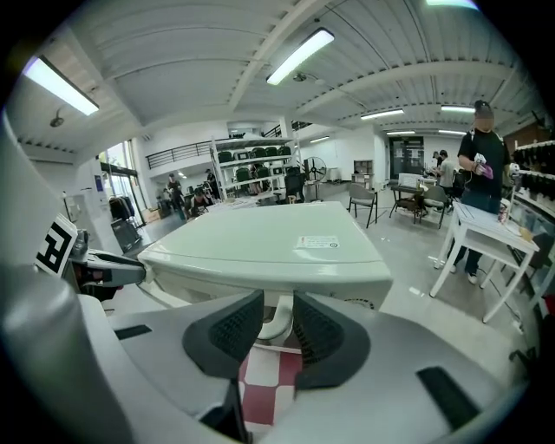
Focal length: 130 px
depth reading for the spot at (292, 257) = 14 centimetres
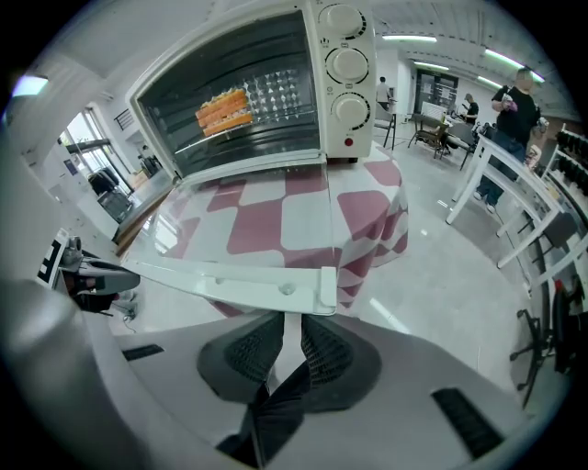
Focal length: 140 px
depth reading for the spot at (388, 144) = 201 centimetres
